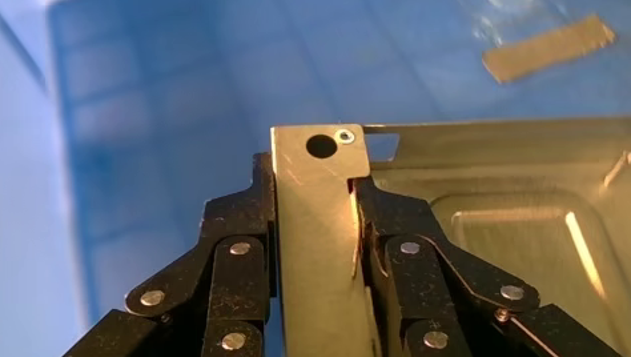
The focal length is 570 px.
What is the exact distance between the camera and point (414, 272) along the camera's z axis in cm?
11.2

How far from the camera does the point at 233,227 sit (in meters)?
0.13

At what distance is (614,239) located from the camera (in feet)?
0.65

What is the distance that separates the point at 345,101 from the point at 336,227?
110 mm

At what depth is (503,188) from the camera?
205 mm

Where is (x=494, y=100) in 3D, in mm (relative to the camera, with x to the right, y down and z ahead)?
(71, -32, 236)

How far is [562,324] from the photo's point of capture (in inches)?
3.97

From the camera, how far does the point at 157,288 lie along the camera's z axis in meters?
0.11

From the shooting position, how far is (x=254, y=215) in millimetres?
131

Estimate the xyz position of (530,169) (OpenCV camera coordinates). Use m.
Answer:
(0.073, -0.003, 0.206)

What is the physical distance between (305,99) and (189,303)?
150 mm

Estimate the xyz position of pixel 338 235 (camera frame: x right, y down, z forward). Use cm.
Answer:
(0.5, 1.4, 13.9)

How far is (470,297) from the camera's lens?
0.360ft

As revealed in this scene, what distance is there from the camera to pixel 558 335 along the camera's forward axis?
0.10 metres
